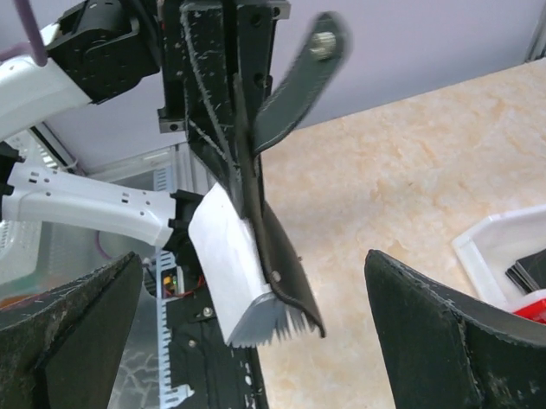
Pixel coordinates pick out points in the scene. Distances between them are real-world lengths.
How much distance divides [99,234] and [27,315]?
0.670 m

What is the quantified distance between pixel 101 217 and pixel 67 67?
214 millimetres

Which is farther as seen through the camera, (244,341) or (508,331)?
(244,341)

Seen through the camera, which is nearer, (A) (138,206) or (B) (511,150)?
(A) (138,206)

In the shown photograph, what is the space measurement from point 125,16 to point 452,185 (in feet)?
1.822

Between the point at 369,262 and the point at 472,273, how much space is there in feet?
1.436

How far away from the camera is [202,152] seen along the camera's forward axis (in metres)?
0.261

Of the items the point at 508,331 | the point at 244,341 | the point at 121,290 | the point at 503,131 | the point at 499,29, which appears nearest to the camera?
the point at 508,331

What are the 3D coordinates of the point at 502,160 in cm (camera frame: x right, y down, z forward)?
(39.4, -7.6, 64.9)

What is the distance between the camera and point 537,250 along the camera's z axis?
54.1cm

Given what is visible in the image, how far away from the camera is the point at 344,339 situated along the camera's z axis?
0.517 metres

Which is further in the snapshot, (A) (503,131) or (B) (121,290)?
(A) (503,131)

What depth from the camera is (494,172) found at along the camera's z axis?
63.8 cm

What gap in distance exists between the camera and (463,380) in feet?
0.260

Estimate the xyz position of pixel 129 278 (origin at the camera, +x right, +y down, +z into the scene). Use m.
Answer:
(-0.051, 0.026, 0.131)

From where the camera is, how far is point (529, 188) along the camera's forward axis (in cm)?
60.7

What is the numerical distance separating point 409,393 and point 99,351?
90mm

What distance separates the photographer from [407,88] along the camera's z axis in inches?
32.62

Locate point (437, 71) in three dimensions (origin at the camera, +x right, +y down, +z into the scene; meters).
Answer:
(0.354, -0.287, 0.812)

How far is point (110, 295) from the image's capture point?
11.4 cm

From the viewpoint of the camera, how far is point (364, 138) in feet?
2.407

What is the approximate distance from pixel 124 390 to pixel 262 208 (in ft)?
1.440

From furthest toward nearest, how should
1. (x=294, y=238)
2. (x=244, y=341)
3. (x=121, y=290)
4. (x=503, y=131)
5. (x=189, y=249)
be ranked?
(x=503, y=131), (x=294, y=238), (x=189, y=249), (x=244, y=341), (x=121, y=290)
